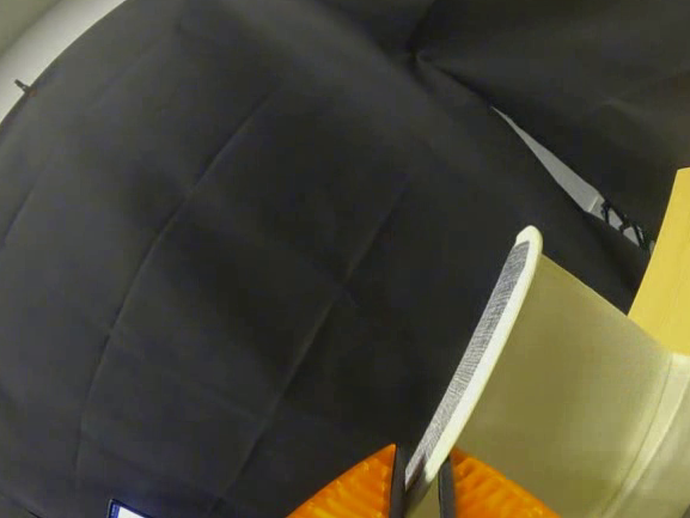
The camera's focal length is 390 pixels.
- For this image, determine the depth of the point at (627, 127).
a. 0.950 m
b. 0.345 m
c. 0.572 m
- c.
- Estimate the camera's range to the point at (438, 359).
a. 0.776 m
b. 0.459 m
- a.
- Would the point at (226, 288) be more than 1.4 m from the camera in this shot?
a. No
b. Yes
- a.
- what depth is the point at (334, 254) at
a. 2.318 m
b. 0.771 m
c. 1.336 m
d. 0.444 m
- b.
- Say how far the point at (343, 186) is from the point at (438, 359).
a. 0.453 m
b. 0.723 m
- a.
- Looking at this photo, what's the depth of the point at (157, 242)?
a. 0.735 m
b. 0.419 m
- a.
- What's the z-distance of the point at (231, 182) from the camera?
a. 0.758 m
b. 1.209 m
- a.
